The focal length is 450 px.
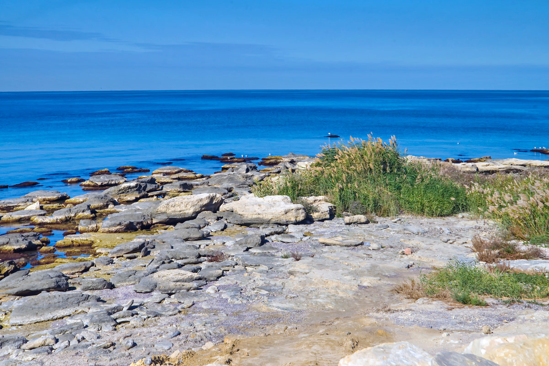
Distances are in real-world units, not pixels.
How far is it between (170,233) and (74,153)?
29759mm

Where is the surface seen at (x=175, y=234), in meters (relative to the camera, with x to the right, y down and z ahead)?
(-2.58, 1.33, 11.70)

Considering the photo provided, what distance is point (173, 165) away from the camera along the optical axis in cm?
3203

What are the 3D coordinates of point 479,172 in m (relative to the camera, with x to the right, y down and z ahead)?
(8.59, -0.42, 18.81)

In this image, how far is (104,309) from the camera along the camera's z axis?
23.3 feet

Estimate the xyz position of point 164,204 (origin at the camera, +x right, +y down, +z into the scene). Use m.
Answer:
(-3.34, 0.64, 13.61)

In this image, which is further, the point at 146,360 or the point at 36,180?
the point at 36,180

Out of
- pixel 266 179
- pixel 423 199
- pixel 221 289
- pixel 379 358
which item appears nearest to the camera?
pixel 379 358

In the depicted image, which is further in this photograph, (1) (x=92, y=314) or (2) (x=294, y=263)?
(2) (x=294, y=263)

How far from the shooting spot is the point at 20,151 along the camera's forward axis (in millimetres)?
39156

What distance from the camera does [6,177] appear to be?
26.8 meters

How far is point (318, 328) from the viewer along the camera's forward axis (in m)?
5.95

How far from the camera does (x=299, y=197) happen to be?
44.8 feet

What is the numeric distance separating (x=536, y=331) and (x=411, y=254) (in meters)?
4.58

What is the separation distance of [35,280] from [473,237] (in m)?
8.81

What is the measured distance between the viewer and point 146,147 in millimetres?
42938

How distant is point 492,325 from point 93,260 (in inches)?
318

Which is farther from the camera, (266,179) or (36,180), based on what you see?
(36,180)

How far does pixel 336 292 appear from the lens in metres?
7.41

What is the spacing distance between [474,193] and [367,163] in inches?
125

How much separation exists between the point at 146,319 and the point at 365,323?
10.5 feet

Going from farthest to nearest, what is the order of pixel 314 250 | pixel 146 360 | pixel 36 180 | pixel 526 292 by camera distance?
pixel 36 180
pixel 314 250
pixel 526 292
pixel 146 360

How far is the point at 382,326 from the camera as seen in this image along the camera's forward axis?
5.81 meters
